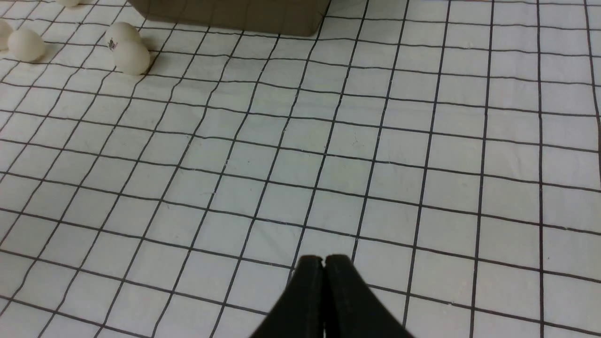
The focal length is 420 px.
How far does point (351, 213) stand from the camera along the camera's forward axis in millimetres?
379

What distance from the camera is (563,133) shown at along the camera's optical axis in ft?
1.294

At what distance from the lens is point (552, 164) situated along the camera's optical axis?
1.244 feet

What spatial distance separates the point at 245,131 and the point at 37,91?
11.02 inches

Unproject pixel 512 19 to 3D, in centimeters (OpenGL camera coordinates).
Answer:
(22.8, 17.7, -48.0)

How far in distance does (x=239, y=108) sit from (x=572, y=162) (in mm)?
326

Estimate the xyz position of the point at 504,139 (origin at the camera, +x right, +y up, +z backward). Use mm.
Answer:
(182, 35, -399)

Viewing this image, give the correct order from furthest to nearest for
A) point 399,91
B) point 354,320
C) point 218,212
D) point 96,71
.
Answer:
point 96,71 → point 399,91 → point 218,212 → point 354,320

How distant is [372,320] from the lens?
8.1cm

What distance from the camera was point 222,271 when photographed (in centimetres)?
36.6

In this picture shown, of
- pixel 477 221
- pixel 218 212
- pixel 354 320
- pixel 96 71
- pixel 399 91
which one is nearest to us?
pixel 354 320

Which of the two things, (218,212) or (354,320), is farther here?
(218,212)

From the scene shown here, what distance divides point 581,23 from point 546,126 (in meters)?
0.154

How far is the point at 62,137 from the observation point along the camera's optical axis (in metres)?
0.475

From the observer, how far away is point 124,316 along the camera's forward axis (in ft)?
1.169

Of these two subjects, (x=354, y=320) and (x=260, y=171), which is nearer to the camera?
(x=354, y=320)

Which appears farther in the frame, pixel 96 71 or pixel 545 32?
pixel 96 71

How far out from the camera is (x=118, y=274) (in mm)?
377

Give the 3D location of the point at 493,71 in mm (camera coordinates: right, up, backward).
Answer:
(190, 109, -444)

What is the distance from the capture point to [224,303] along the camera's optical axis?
35.1 centimetres

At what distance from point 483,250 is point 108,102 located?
1.404 feet

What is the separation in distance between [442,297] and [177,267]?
223mm

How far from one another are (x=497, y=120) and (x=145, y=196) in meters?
0.349
